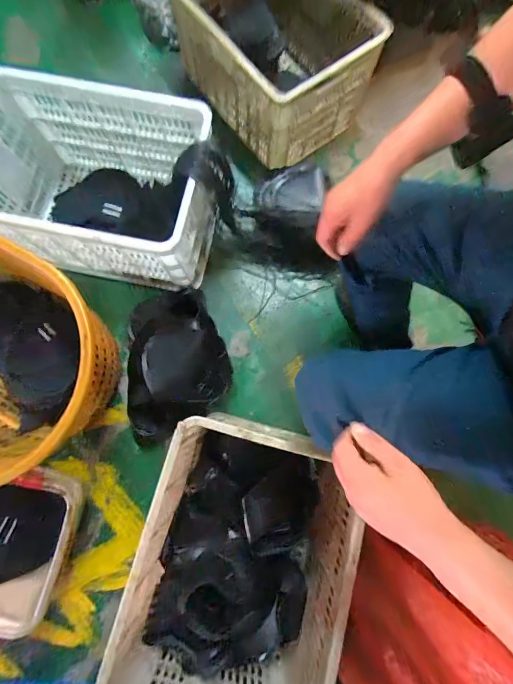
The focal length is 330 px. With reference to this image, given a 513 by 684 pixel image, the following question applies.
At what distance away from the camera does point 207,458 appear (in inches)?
30.37

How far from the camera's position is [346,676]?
0.525m

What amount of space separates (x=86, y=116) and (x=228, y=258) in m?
0.486

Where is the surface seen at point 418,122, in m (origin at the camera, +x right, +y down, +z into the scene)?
(0.184, -0.251, 0.365)

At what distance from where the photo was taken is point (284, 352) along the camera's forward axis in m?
0.932

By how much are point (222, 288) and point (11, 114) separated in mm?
648

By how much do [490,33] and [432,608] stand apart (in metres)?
0.705

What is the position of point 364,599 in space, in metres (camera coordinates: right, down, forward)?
(0.175, 0.412, 0.557)

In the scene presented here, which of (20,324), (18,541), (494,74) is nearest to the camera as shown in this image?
(494,74)

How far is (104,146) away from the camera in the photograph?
89.0 cm

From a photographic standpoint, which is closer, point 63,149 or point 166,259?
point 166,259

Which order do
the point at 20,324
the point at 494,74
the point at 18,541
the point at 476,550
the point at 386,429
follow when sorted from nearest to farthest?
the point at 476,550, the point at 494,74, the point at 386,429, the point at 18,541, the point at 20,324

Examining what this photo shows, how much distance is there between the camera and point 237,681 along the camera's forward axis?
2.338 feet

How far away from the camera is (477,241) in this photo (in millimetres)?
486

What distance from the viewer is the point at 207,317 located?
908mm

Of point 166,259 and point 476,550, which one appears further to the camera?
point 166,259

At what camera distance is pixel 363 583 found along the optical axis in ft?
1.860

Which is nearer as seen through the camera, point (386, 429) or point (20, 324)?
point (386, 429)

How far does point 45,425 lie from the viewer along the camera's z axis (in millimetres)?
896

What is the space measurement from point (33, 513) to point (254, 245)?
0.907 m

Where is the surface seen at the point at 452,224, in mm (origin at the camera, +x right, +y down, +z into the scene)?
(292, -178, 487)

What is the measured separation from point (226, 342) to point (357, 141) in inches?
31.74

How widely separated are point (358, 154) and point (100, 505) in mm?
1293
